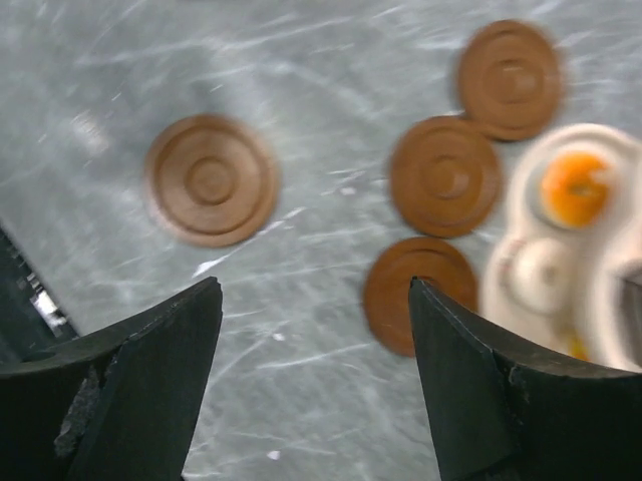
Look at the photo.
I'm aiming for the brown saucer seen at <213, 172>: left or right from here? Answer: Left.
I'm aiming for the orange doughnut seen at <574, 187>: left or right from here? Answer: Right.
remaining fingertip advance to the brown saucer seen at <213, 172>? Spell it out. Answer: Seventeen centimetres.
